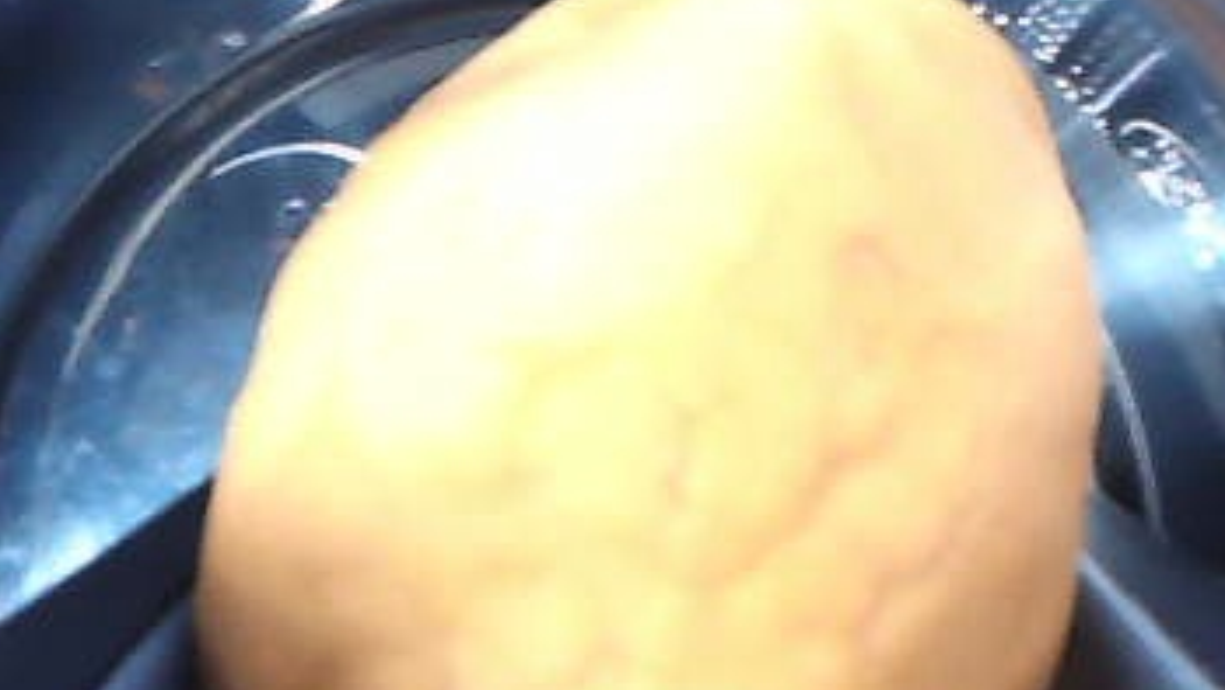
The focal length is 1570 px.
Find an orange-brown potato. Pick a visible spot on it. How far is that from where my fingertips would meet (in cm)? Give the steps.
Where the fingertips would meet: at (638, 478), depth ≈ 13.4 cm
Orange-brown potato: at (666, 460), depth ≈ 10.4 cm
Ahead = object depth − fingertip depth = 10.4 − 13.4 = -3.0 cm
Right of the fingertips ≈ 0.2 cm
Down from the fingertips ≈ -0.7 cm
Straight-line distance = √(ahead² + right² + down²) = √((-3.0)² + 0.2² + (-0.7)²) = 3.1 cm
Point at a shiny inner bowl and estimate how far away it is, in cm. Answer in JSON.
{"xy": [22, 218], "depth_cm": 17.9}
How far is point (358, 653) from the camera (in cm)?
10.6
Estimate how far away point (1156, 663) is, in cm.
10.9
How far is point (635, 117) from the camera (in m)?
0.110
